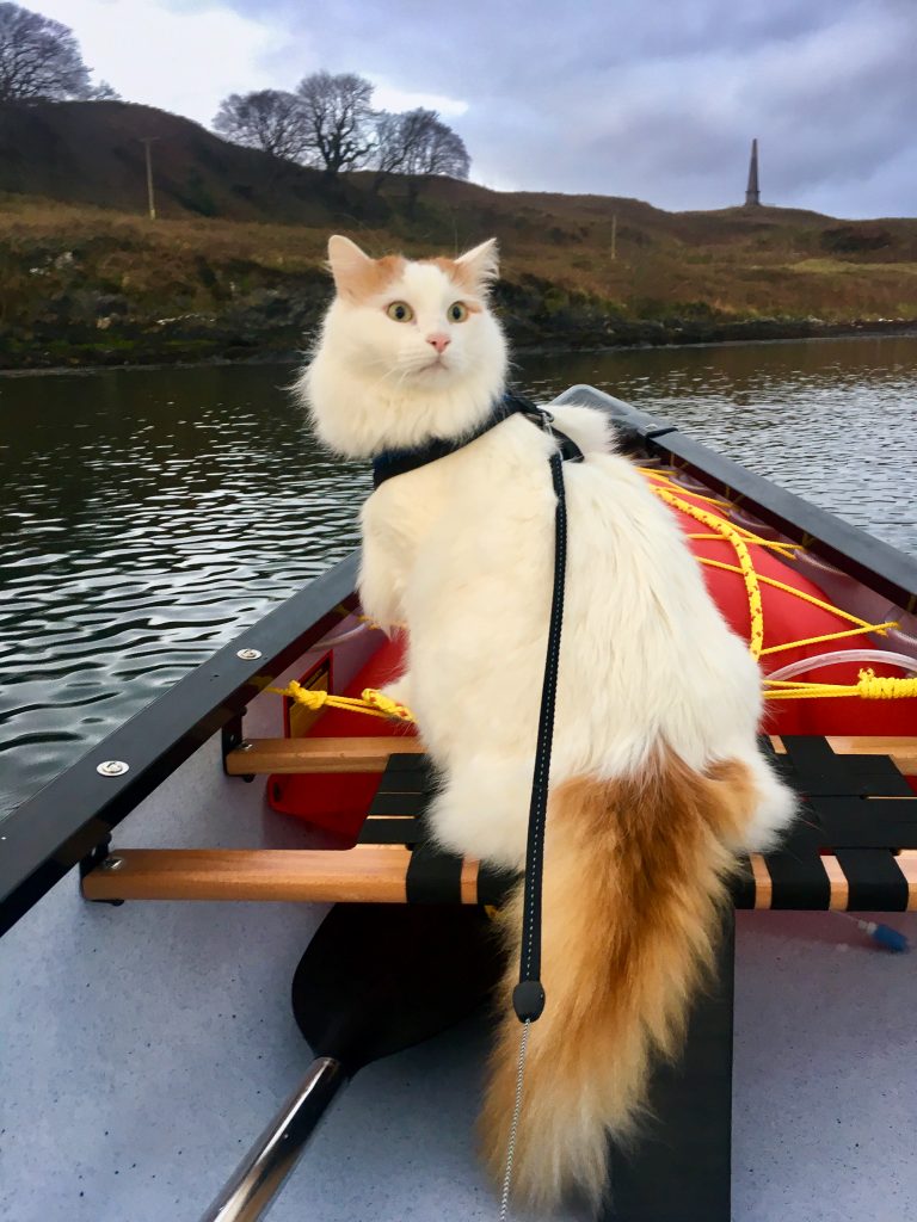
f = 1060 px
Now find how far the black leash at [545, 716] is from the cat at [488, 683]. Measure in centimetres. 7.4 centimetres
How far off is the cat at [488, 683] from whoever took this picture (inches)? 27.5 inches
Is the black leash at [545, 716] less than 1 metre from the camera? yes
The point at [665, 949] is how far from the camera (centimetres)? 60.8 centimetres
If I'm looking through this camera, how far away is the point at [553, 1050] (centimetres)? 59.1 centimetres
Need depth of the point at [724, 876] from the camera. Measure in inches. 25.8 inches
